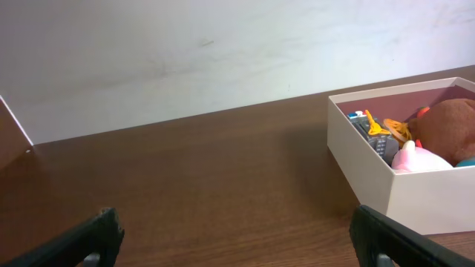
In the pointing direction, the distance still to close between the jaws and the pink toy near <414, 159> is 168 mm.
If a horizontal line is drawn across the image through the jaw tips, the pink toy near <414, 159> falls above it.
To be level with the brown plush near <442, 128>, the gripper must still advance 202 mm.
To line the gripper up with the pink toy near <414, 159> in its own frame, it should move 207 mm to the right and 78 mm down.
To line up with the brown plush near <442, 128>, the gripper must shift right.
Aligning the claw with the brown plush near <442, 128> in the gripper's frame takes 258 mm to the right and 54 mm down.
